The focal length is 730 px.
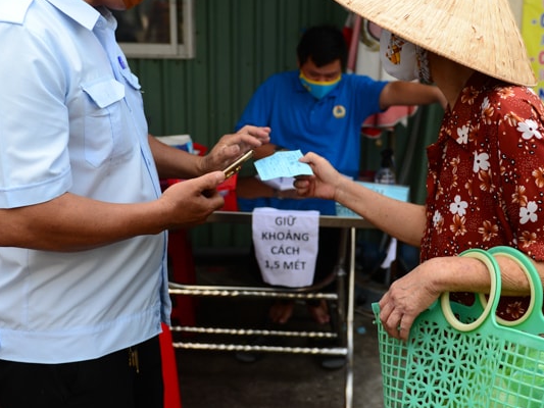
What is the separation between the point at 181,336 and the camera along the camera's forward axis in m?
4.53

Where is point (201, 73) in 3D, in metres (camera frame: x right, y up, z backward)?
(-0.52, 0.96, -5.45)

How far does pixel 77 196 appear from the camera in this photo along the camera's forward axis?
1678 mm

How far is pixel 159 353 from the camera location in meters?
2.24

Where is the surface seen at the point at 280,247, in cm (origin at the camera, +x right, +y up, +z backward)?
(4, -21, -359)

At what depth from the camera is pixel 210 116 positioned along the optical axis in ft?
18.1

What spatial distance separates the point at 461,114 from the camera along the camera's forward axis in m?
1.66

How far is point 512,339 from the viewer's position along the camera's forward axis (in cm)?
137

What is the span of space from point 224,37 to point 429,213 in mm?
3848

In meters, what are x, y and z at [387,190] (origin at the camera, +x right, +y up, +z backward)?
(0.56, 0.07, -3.53)

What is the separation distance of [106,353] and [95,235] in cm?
36

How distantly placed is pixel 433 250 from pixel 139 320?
2.60 ft

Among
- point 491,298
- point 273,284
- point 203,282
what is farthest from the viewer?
point 203,282

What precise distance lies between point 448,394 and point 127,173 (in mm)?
941

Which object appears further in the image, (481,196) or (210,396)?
(210,396)

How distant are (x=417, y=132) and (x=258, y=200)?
171cm

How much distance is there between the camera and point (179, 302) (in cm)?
451

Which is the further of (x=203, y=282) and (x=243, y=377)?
(x=203, y=282)

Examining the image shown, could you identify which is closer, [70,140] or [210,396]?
[70,140]

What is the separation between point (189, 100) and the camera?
5.49 m

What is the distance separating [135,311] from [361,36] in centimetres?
291

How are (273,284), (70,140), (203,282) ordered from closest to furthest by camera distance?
(70,140)
(273,284)
(203,282)

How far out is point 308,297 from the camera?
3.91 metres
